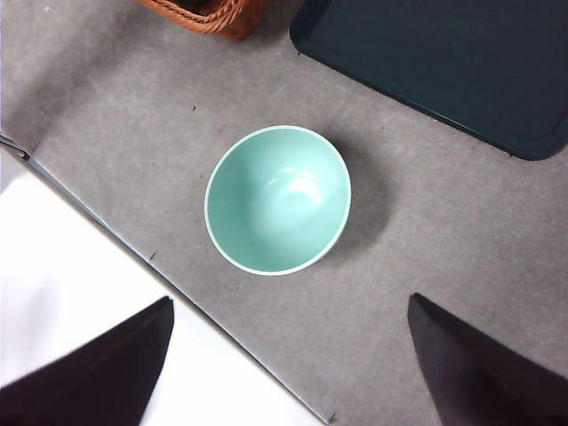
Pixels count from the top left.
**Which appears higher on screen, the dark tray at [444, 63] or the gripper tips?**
The dark tray at [444, 63].

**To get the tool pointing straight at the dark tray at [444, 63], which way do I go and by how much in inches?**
Right 5.2 in, up 2.6 in.

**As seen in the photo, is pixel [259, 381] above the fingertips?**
No.

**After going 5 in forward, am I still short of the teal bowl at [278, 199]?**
Yes.

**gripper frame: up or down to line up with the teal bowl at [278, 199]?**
Down.

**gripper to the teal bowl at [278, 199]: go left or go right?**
Left.

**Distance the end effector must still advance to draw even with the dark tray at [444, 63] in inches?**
Approximately 10.5 in.

